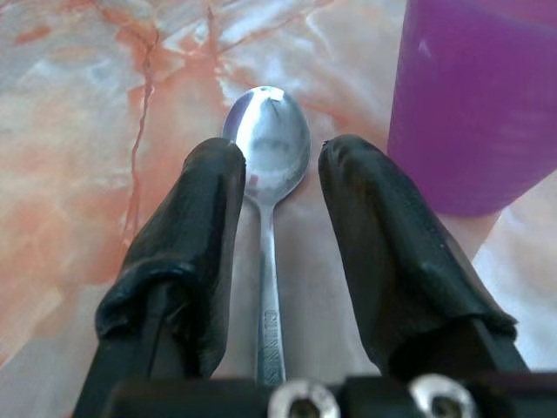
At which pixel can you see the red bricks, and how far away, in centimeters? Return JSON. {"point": null, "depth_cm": null}
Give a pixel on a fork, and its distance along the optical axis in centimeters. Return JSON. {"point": null, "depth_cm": null}
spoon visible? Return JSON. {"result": true}
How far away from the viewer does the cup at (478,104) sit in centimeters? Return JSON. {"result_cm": 9.2}
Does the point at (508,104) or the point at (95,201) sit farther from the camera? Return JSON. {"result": "point at (95,201)"}
